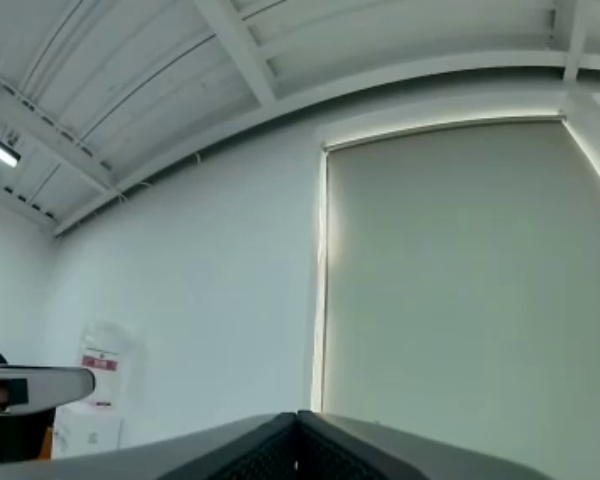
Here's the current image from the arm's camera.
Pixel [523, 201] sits 100.3 centimetres from the camera.
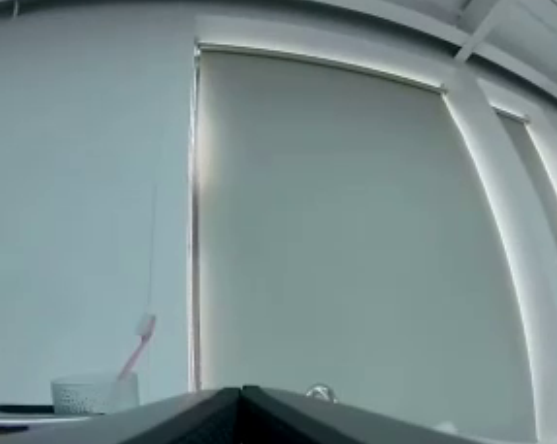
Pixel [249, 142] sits 116.4 centimetres from the camera.
